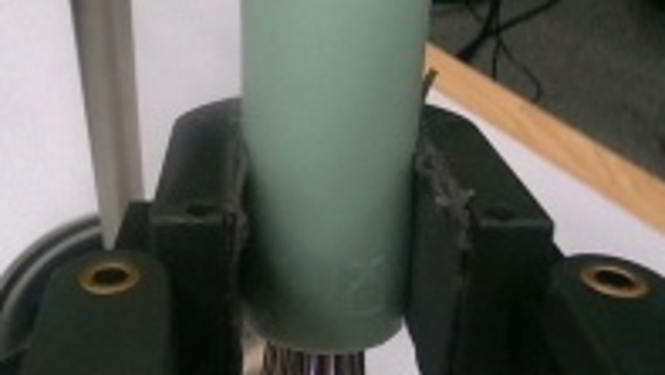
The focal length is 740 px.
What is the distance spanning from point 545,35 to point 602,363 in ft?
5.50

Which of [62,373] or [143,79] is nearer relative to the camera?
[62,373]

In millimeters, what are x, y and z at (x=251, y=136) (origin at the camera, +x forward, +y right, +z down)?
(91, -10, -6)

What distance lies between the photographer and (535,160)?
467 mm

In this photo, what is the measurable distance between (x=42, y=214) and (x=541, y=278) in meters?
0.36

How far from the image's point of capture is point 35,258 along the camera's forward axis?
0.36 meters

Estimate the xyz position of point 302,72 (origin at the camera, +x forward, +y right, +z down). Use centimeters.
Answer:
(8.4, -0.4, -1.3)

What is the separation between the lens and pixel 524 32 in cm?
164.3

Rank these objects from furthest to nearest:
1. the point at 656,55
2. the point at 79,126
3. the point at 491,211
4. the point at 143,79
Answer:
the point at 656,55
the point at 143,79
the point at 79,126
the point at 491,211

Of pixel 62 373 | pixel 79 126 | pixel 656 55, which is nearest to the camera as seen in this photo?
pixel 62 373

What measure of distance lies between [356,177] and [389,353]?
288 mm

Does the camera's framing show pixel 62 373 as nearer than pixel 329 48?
Yes

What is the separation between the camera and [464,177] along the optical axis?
8.5 cm

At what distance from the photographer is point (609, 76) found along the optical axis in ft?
5.15

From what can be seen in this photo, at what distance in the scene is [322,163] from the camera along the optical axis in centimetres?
8.8

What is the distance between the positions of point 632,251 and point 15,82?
38.3 cm

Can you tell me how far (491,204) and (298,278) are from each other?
27 mm

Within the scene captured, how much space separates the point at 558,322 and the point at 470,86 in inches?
18.61

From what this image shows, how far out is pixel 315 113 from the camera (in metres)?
0.09

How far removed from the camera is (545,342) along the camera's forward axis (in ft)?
0.25

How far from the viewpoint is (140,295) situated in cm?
6.9

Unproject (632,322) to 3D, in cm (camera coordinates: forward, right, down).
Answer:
(6.9, 2.6, 1.2)
